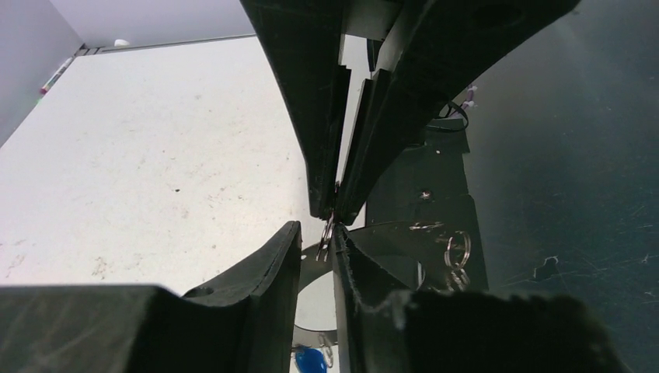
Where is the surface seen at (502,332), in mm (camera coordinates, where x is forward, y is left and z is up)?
(30, -16, -13)

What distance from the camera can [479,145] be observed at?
457 mm

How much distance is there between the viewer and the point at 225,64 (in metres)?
0.671

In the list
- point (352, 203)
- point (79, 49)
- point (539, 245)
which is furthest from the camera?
point (79, 49)

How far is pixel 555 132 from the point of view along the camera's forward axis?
0.450 meters

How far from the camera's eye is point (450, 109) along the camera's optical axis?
0.496 meters

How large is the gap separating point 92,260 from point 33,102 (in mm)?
524

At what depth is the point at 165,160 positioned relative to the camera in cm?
54.3

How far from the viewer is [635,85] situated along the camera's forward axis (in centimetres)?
47.4

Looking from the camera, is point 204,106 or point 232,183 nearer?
point 232,183

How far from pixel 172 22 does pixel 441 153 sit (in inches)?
27.46

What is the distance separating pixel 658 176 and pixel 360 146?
47.0 cm

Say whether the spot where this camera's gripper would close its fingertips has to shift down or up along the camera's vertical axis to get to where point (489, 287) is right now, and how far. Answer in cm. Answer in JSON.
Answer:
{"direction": "down", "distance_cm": 8.6}

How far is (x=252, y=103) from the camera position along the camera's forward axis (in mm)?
586

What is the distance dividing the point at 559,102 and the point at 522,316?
1.850ft

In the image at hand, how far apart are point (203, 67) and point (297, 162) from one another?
34.6 centimetres

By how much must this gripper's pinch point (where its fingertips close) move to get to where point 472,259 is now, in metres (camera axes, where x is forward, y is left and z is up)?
(0.222, -0.165, -0.059)

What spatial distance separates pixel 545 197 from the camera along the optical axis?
0.399 m

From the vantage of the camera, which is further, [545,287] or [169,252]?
[169,252]

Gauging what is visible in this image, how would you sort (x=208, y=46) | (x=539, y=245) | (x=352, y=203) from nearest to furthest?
(x=352, y=203), (x=539, y=245), (x=208, y=46)

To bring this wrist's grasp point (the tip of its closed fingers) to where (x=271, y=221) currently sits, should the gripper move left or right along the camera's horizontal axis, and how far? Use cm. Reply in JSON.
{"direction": "left", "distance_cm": 6.8}

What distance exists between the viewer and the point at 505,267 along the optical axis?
361mm

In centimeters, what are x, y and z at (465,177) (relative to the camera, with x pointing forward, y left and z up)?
(43.0, -17.7, 1.7)

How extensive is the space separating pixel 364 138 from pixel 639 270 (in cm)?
39.3

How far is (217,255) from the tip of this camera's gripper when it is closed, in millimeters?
316

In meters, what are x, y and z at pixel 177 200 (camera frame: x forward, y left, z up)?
(0.491, 0.220, -0.014)

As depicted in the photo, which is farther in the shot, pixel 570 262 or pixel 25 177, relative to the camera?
pixel 25 177
